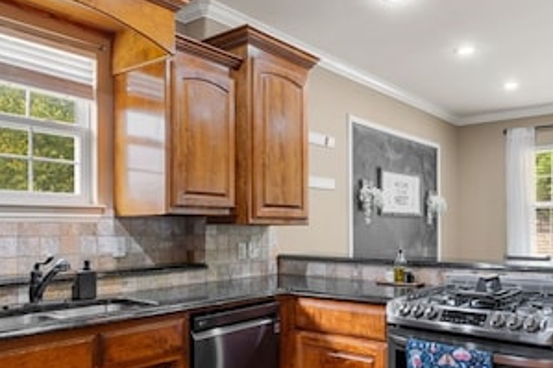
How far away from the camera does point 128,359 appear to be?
219cm

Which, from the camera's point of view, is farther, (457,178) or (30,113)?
(457,178)

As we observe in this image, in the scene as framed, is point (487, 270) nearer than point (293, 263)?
Yes

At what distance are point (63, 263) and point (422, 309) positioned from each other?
168cm

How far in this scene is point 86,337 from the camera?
6.78 ft

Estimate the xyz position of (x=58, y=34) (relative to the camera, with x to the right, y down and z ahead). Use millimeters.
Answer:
(-1119, -764, 2879)

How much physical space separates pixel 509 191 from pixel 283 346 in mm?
4196

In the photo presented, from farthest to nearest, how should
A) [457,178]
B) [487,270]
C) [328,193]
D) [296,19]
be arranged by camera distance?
[457,178] → [328,193] → [296,19] → [487,270]

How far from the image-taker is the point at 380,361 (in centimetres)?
256

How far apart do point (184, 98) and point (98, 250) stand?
97 cm

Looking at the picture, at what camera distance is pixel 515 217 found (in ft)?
19.4

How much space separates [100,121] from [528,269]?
246 centimetres

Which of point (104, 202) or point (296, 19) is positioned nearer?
point (104, 202)

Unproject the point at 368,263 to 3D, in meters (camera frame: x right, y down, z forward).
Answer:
(0.61, 0.53, 3.32)

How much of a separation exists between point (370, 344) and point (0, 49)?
235cm

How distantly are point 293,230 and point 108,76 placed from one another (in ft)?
5.61

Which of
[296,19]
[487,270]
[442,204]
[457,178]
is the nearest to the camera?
[487,270]

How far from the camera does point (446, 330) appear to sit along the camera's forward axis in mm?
2204

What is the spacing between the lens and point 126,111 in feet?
9.87

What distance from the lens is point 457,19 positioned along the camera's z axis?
361cm

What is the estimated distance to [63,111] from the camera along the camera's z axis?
9.70 ft

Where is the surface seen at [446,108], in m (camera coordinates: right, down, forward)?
(2.05, -0.89, 6.13)

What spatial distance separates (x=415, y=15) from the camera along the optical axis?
357 cm
